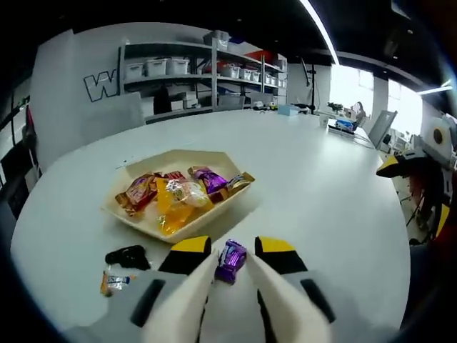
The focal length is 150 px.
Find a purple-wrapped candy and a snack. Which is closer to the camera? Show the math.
Purple-wrapped candy: at (232, 259), depth ≈ 11.8 cm
Snack: at (241, 180), depth ≈ 18.6 cm
Depths: 11.8 < 18.6
Answer: purple-wrapped candy
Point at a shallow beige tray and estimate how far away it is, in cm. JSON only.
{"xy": [173, 160], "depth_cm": 28.9}
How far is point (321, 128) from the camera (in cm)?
73.7
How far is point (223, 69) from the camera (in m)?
2.41
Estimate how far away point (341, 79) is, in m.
3.39
